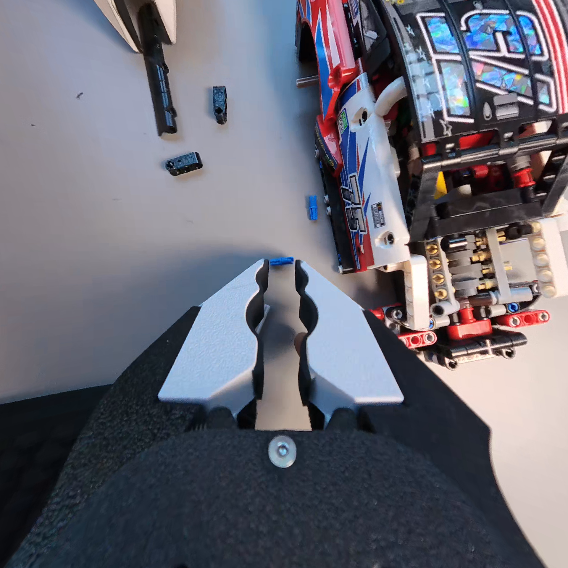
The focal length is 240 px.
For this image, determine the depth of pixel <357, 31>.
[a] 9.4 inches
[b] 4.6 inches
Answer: b
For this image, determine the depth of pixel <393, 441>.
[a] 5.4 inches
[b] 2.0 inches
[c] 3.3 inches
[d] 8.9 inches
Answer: b
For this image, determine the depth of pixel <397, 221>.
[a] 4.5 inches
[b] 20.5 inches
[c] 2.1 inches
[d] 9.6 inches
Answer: a
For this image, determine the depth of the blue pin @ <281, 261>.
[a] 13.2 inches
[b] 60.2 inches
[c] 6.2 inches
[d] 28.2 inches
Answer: c
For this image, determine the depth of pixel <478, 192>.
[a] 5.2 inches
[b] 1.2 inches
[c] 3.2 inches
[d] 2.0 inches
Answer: a
